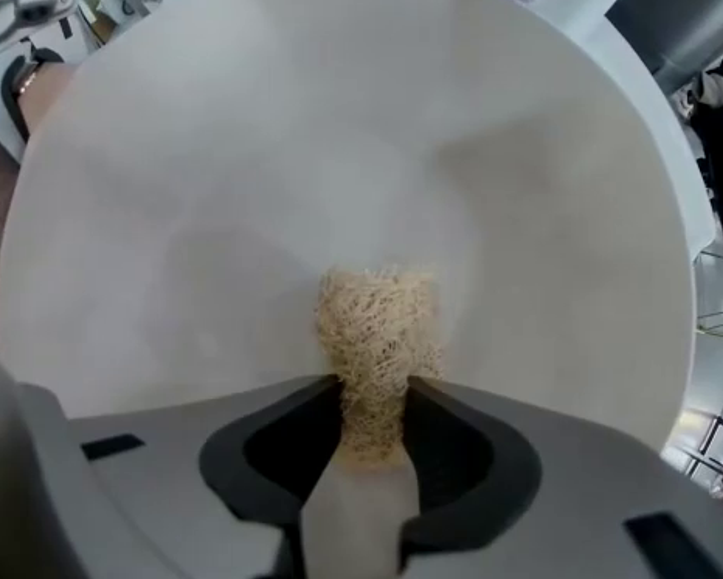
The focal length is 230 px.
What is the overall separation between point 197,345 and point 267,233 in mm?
91

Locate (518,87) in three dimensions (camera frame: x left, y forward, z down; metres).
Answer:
(-0.109, 0.107, -0.139)

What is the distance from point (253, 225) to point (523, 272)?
167 mm

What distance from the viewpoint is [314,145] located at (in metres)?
0.125

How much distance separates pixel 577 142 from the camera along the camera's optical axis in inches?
4.27

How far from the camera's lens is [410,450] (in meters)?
0.098

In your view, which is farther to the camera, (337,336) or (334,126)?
(334,126)

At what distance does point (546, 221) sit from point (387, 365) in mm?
132

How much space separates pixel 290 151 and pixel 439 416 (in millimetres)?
155

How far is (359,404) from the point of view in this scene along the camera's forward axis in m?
0.101

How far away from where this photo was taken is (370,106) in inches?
4.68

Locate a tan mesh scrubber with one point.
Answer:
(377, 339)

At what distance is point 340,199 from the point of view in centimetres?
12.8

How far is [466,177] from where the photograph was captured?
0.121 metres

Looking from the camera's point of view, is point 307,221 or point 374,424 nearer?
point 374,424

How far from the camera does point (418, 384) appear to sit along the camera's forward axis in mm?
92

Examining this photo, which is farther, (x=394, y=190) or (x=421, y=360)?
(x=394, y=190)

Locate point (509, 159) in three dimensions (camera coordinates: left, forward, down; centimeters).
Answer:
(-9.2, 11.6, -8.0)
